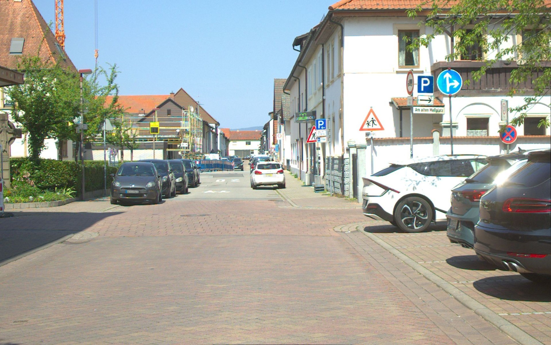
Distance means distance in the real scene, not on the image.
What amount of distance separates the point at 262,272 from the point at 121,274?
1.89 metres

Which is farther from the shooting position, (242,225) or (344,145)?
(344,145)

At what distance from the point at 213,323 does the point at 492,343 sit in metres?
2.49

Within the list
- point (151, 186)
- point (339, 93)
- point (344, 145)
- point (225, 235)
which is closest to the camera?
point (225, 235)

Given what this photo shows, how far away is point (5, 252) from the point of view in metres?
16.5

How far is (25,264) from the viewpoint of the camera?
15119 millimetres

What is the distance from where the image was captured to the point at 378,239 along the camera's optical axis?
19.0 meters

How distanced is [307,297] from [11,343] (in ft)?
11.5

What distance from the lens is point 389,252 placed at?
16.5m

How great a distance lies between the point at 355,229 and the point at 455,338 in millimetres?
13582

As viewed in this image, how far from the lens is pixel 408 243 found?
693 inches

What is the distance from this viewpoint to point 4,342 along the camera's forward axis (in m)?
8.26

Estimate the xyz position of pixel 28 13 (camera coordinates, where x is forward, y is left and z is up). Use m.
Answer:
(72.04, 17.97, 11.28)

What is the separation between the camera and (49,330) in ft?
29.0

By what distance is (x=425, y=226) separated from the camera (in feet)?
64.7

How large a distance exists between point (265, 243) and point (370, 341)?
9.75 m

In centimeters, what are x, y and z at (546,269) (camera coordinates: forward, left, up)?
(959, -266, -97)

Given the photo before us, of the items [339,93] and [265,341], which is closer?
[265,341]

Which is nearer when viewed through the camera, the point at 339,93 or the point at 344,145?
the point at 344,145

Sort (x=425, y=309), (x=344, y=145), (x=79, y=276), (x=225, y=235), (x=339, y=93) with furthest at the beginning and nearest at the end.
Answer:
(x=339, y=93)
(x=344, y=145)
(x=225, y=235)
(x=79, y=276)
(x=425, y=309)

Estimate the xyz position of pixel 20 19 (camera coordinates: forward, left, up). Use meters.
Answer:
(71.53, 18.44, 10.78)

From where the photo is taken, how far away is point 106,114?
42.4 metres

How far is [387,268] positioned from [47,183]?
22.5m
